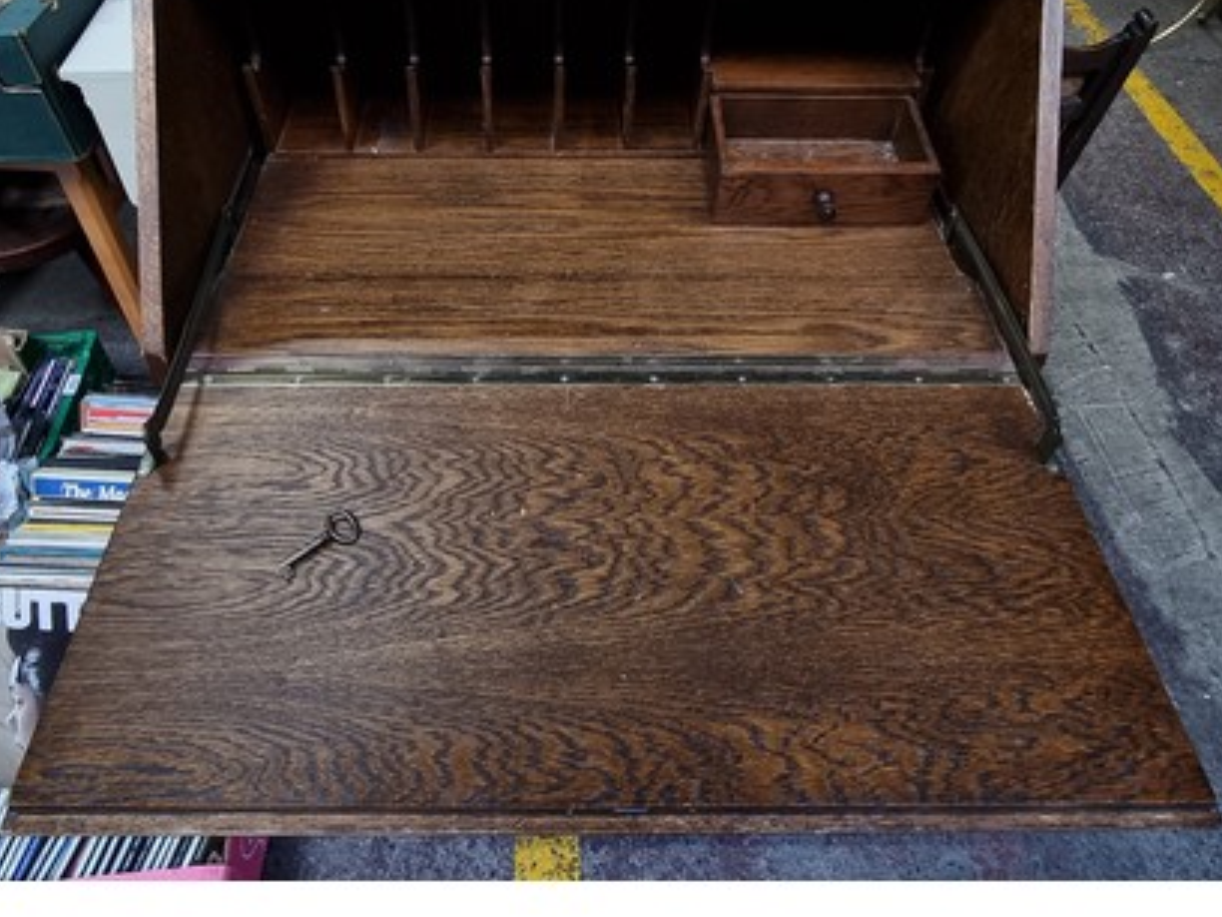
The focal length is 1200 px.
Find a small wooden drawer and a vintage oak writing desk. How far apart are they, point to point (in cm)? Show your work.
Small wooden drawer: pixel (819, 160), depth ≈ 102.9 cm
Vintage oak writing desk: pixel (597, 352), depth ≈ 91.8 cm
Gap in the image plane ≈ 24.7 cm
Depth gap = 102.9 - 91.8 = 11.1 cm
Straight-line distance = sqrt(gap in the image plane^2 + depth gap^2) = sqrt(24.7^2 + 11.1^2) = 27.1 cm
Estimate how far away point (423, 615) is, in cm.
76.9
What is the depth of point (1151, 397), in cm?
147.1
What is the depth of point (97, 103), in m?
1.176
